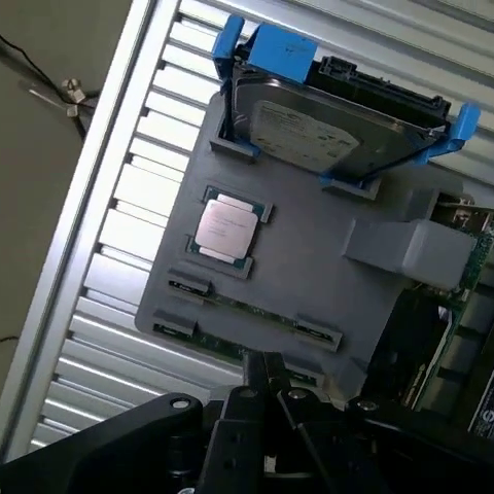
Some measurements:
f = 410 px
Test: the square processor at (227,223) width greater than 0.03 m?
yes
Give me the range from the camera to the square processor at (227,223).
around 31.6 cm
